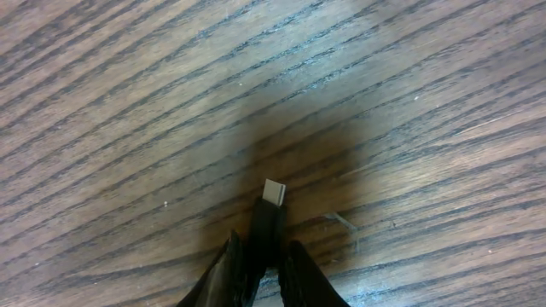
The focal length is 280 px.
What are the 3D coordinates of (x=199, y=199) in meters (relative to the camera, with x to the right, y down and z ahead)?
(-0.025, 0.017, 0.098)

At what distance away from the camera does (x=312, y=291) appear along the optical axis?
2.41 inches

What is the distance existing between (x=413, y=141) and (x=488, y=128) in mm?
24

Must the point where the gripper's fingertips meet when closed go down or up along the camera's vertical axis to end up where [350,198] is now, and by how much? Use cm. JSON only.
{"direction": "up", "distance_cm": 1.9}

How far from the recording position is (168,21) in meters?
0.09

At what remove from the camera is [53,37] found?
9.7 cm

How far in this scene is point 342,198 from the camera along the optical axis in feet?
0.31

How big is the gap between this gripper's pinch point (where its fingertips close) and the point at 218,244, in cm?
1.9

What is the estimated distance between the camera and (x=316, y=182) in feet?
0.31

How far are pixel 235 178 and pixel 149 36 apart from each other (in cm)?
5.7

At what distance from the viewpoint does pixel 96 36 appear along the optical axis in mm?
96

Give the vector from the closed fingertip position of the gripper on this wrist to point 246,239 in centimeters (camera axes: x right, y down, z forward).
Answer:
(-0.8, -0.4, 0.3)

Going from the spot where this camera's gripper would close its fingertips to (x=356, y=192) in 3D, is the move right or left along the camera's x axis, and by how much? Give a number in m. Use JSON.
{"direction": "right", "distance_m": 0.029}

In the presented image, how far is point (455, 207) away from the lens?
92 mm

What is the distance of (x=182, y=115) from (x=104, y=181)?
38mm

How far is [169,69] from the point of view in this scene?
9.5cm

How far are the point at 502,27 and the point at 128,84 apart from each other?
0.408ft

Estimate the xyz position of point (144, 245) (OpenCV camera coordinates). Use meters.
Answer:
(-0.046, 0.034, 0.102)

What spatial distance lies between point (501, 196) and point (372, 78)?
0.06 meters

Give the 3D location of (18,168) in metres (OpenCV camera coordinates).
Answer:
(-0.094, 0.006, 0.102)

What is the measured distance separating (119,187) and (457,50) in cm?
12.4

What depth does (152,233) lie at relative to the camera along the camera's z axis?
0.10 m
